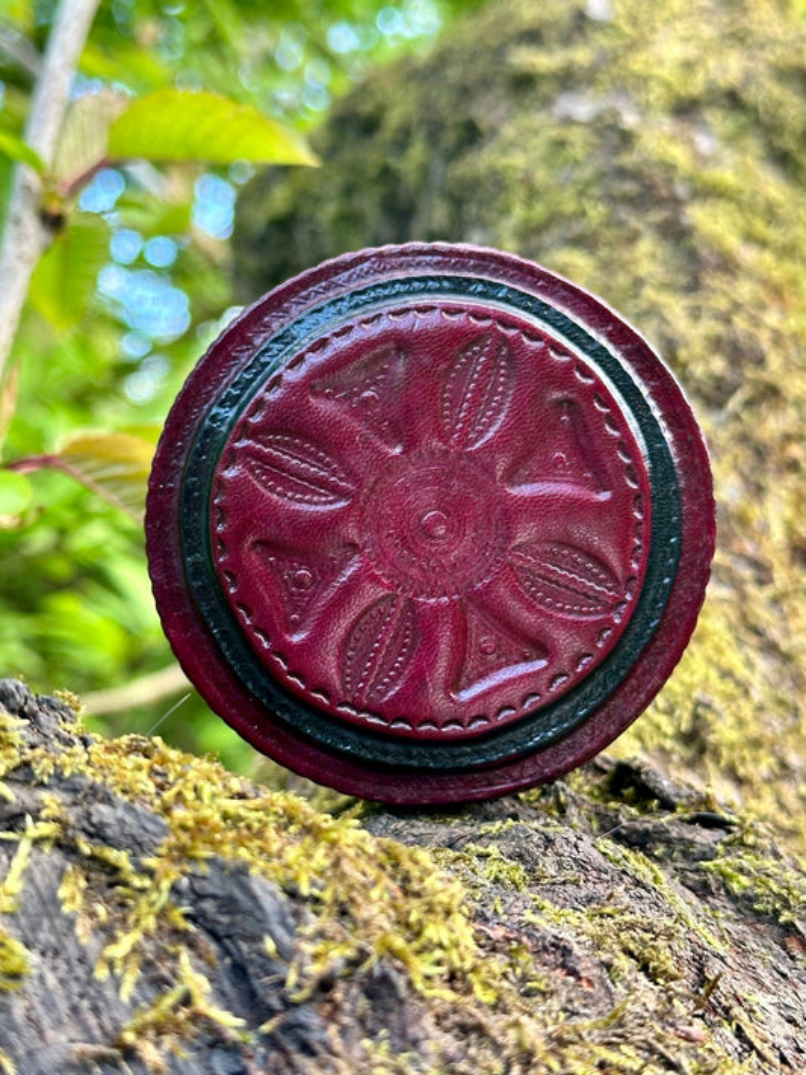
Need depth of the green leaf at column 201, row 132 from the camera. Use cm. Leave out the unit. 37.9
